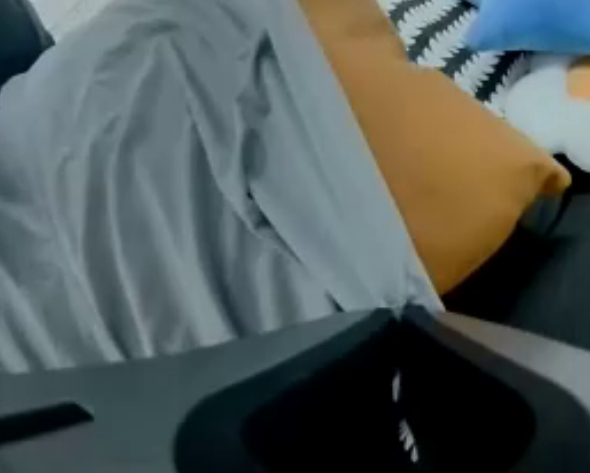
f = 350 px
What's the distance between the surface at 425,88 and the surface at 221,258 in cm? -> 17.2
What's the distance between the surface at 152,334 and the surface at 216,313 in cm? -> 4.3
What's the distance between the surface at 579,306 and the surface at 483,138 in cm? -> 19.0
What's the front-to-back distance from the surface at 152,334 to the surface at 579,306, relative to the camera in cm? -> 4.2
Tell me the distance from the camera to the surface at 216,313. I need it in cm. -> 19.4
